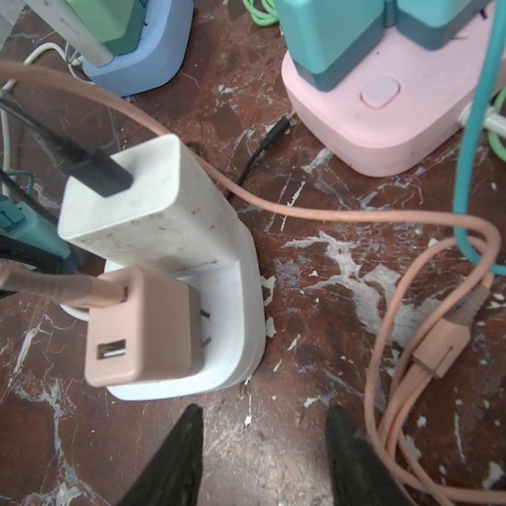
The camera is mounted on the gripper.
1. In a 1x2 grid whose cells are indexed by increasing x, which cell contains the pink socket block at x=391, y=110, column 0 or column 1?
Column 1
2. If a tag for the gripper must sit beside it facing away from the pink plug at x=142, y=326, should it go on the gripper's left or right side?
Right
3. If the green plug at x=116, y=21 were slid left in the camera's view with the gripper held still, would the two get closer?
No
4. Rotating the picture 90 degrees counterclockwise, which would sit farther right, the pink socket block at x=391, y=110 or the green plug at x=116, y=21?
The pink socket block
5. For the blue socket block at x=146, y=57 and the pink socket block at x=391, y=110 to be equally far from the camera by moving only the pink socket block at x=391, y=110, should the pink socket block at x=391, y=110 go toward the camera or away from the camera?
Away from the camera
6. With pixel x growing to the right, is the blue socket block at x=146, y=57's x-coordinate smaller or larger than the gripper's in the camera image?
Smaller
